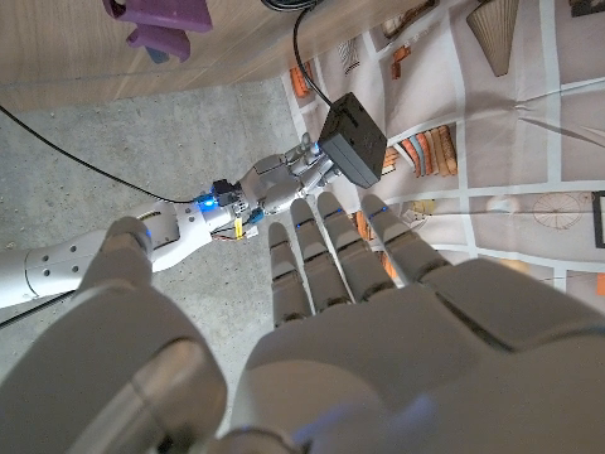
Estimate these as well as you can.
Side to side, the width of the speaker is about 0.11 m.
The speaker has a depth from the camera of 0.35 m.
